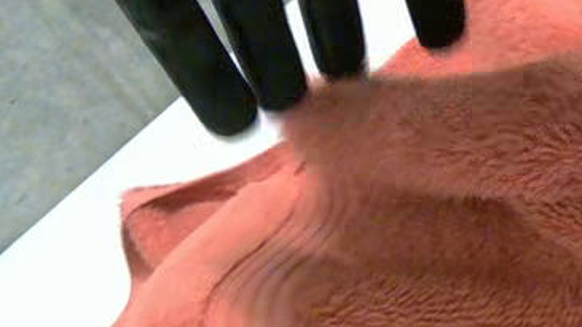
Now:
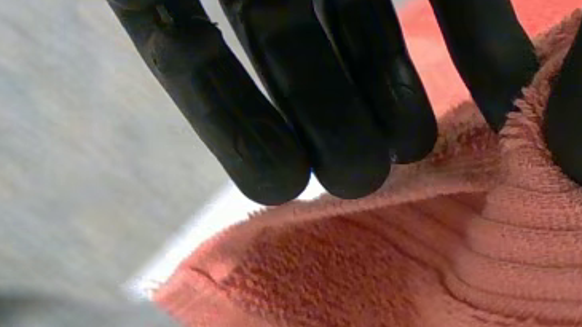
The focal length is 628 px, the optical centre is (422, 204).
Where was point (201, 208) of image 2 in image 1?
out of view
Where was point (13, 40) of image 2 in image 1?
out of view
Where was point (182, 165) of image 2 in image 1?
out of view
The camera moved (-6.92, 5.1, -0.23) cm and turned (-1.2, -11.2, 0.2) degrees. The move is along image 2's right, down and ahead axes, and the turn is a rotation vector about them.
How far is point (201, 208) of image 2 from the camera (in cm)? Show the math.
Match in image 1: out of view, so can't triangulate
Depth ≈ 59.6 cm
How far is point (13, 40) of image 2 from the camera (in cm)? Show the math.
Match in image 1: out of view, so can't triangulate
Depth ≈ 49.8 cm
